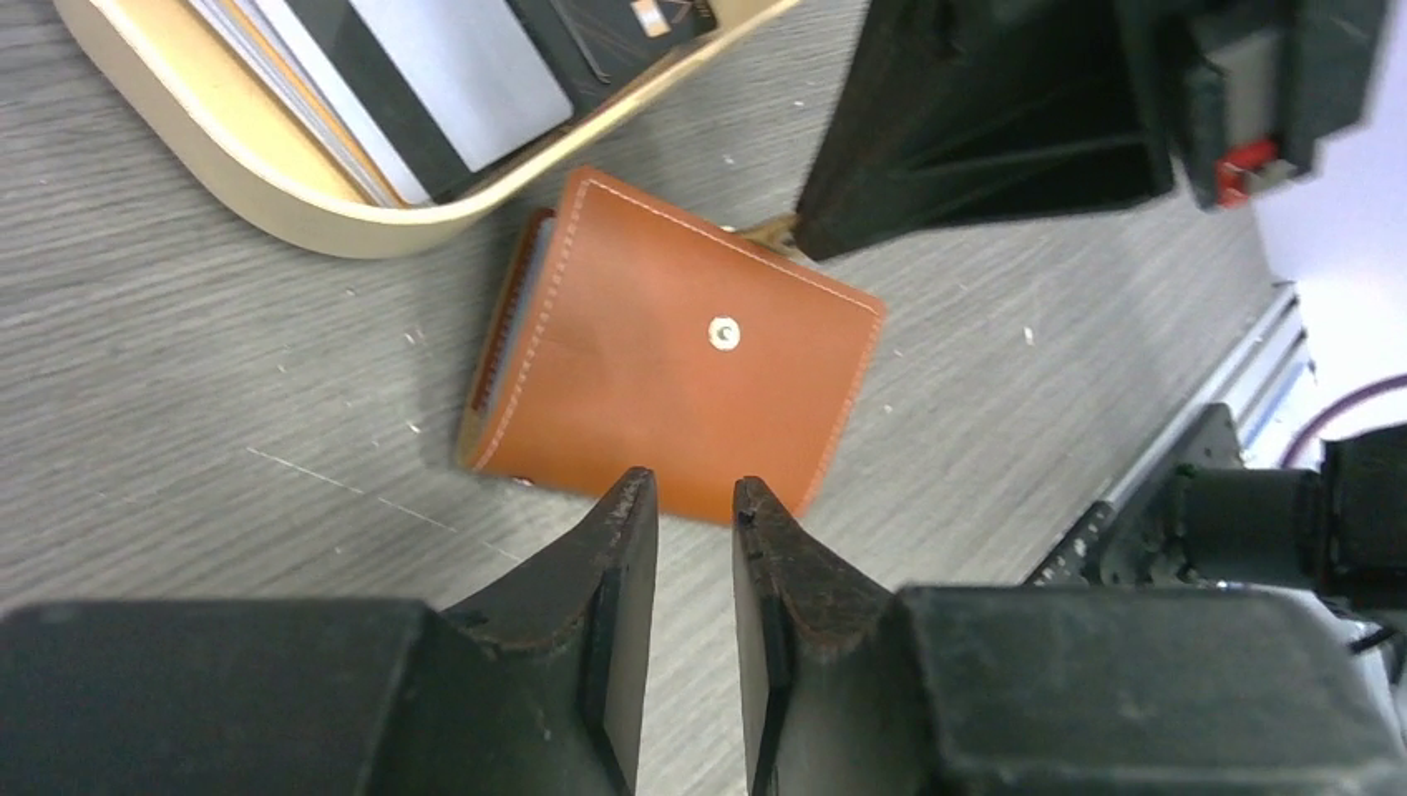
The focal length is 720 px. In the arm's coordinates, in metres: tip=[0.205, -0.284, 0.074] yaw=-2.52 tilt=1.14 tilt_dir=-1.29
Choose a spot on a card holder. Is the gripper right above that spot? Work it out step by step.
Card holder: pixel (676, 357)
Where the gripper would land: (563, 494)
Offset right in the picture ≈ 0.014 m
Offset up in the picture ≈ 0.035 m
Picture right, in the arm's axes = (cos(yaw), sin(yaw)) = (cos(-2.52), sin(-2.52)) = (-0.813, -0.582)
Picture up, in the arm's axes = (-sin(yaw), cos(yaw)) = (0.582, -0.813)
Move = offset right × picture right + offset up × picture up = 0.014 × (-0.813, -0.582) + 0.035 × (0.582, -0.813) = (0.009, -0.037) m
Goal = tip + move = (0.205, -0.284) + (0.009, -0.037) = (0.214, -0.321) m
Distance to move = √(0.009² + (-0.037)²) = 0.038 m
Lined up (within 0.02 m)? 0.038 ≥ 0.02, so no
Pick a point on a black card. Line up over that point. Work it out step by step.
Black card: pixel (603, 40)
Where the gripper would land: (563, 494)
Offset right in the picture ≈ -0.001 m
Offset up in the picture ≈ 0.127 m
Picture right, in the arm's axes = (cos(yaw), sin(yaw)) = (cos(-2.52), sin(-2.52)) = (-0.813, -0.582)
Picture up, in the arm's axes = (-sin(yaw), cos(yaw)) = (0.582, -0.813)
Move = offset right × picture right + offset up × picture up = -0.001 × (-0.813, -0.582) + 0.127 × (0.582, -0.813) = (0.075, -0.103) m
Goal = tip + move = (0.205, -0.284) + (0.075, -0.103) = (0.280, -0.387) m
Distance to move = √(0.075² + (-0.103)²) = 0.127 m
Lined up already (within 0.02 m)? 0.127 ≥ 0.02, so no
